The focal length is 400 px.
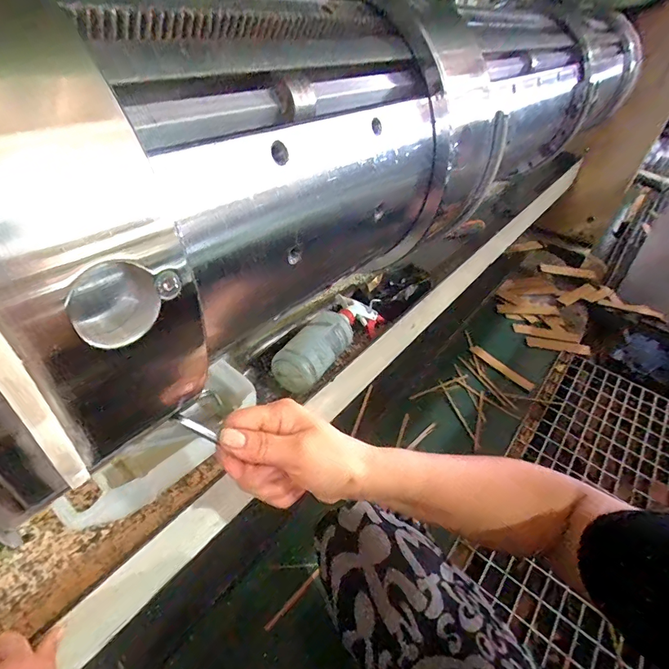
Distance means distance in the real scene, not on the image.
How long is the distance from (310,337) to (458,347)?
2.620ft

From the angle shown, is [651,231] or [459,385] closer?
[459,385]

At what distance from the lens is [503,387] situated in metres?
1.15

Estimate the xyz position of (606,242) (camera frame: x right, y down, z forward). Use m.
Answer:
(1.136, -0.383, 1.673)

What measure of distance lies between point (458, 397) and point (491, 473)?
79.0 centimetres

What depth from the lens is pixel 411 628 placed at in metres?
0.46

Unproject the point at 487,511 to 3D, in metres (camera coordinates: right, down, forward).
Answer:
(0.126, 0.145, 0.328)

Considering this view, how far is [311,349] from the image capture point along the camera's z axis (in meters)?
0.55

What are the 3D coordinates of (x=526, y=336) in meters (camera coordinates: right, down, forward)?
(0.633, 0.007, 1.322)

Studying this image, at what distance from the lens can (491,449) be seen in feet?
3.37

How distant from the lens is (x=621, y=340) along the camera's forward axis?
1575 mm

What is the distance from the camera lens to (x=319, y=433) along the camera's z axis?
0.918 feet

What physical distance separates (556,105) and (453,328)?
2.512 feet

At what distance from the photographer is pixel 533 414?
3.583 feet

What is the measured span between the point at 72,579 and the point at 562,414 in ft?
3.66

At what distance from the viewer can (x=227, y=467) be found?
272 millimetres

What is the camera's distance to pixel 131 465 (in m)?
0.46

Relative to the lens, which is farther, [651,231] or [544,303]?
[651,231]

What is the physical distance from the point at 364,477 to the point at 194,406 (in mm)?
324

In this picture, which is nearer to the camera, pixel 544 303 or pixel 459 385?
pixel 459 385

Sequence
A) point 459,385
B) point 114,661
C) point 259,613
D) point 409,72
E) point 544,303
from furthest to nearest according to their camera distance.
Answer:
point 544,303 → point 459,385 → point 259,613 → point 114,661 → point 409,72

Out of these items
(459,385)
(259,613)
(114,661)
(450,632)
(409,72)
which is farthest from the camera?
(459,385)

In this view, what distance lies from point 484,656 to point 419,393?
696 mm
